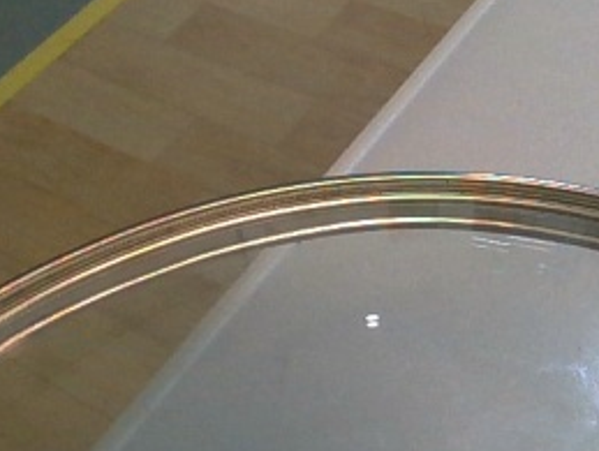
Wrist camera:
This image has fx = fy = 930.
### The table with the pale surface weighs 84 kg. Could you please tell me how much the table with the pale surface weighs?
The table weighs 84 kg.

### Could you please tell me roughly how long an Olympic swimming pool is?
An Olympic swimming pool is 50 metres long.

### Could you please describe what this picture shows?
It shows a close-up of a clear, curved, shiny rim, possibly a glass lid, in front of a plain surface's edge, with a wood-patterned floor beyond.

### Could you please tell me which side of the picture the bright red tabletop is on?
The tabletop is on the right, but it is pale grey or white rather than bright red.

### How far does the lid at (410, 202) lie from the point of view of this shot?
0.6ft.

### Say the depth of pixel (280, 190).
0.6ft.

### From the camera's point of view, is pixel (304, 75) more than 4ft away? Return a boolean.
True

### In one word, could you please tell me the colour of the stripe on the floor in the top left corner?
Yellow

